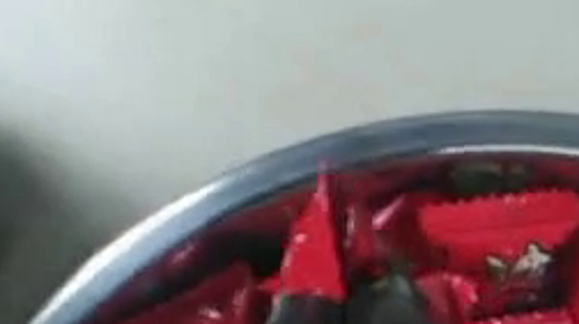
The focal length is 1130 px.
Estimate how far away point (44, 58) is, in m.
0.249
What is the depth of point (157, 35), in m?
0.249
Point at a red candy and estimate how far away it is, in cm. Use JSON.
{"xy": [499, 240], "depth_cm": 20.3}
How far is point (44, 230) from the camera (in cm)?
23.9
